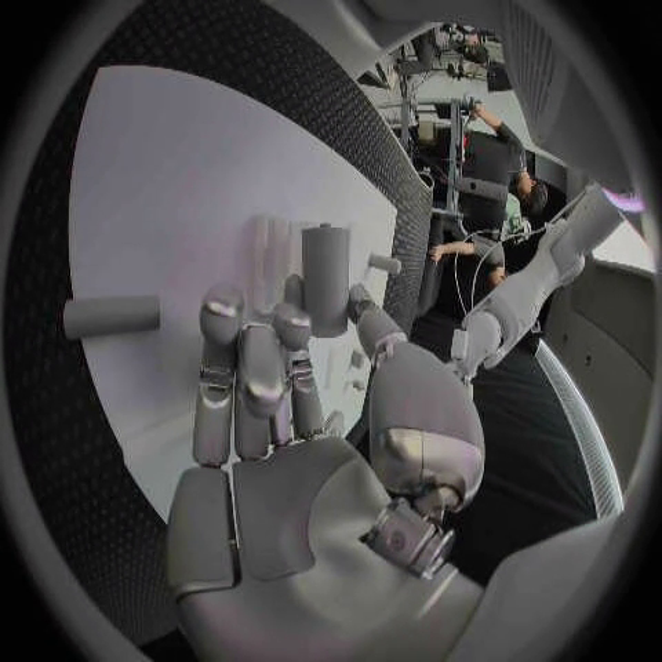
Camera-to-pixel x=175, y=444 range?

around 98 mm

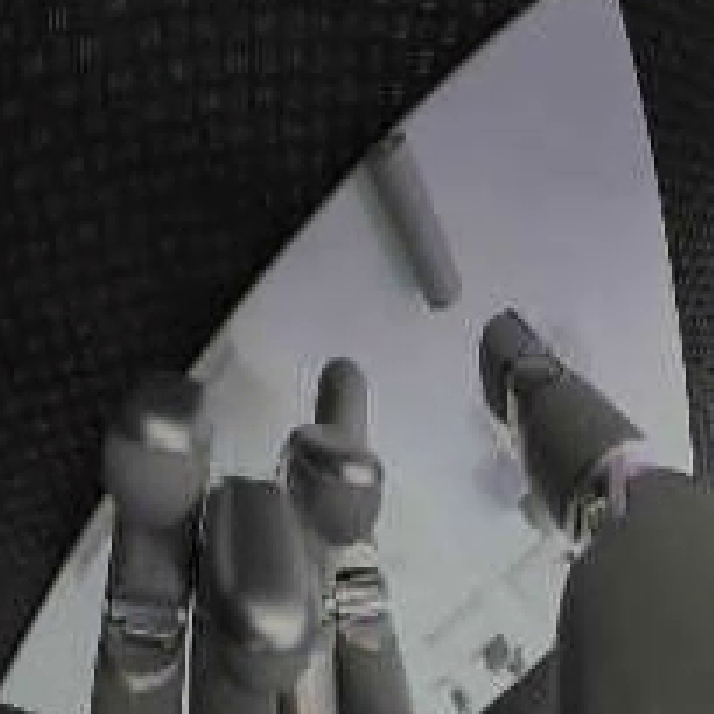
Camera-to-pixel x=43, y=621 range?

around 182 mm

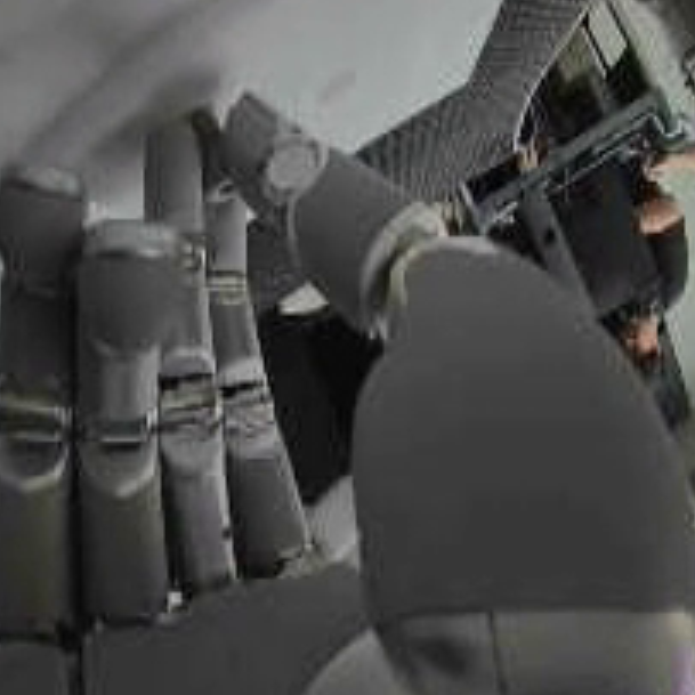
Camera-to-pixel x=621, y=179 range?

around 1168 mm

